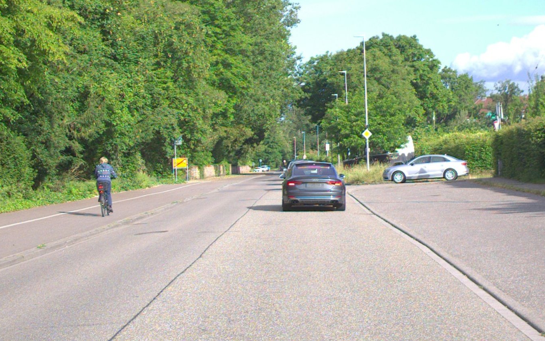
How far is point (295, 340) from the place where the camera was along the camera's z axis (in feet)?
37.3

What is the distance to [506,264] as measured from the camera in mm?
18634

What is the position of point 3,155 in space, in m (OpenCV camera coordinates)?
(-8.49, -0.48, 43.54)

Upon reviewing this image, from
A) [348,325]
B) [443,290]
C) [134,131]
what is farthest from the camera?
[134,131]

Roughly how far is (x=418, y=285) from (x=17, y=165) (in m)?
31.7

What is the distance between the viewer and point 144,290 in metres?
16.0

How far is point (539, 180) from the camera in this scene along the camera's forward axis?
171 feet

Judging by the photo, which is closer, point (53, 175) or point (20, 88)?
point (20, 88)

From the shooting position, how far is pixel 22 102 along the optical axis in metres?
45.3

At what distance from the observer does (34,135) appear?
51615 mm

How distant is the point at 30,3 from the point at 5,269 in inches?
945

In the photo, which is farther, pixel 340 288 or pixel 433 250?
pixel 433 250

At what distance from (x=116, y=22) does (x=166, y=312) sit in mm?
54892

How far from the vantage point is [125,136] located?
6346 centimetres

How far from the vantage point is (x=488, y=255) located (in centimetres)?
2028

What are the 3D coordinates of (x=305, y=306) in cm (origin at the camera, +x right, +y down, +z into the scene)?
(34, 136, 1394)

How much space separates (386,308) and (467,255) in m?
6.93

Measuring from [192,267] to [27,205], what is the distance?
82.6 feet

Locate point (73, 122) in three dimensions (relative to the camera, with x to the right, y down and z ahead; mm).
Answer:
(-8401, -1991, 58191)

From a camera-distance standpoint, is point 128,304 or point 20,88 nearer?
point 128,304

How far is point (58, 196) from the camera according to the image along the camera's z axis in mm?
49451

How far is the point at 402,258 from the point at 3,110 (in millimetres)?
26481

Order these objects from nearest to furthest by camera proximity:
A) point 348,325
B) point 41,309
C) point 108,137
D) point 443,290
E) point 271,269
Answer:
point 348,325 < point 41,309 < point 443,290 < point 271,269 < point 108,137
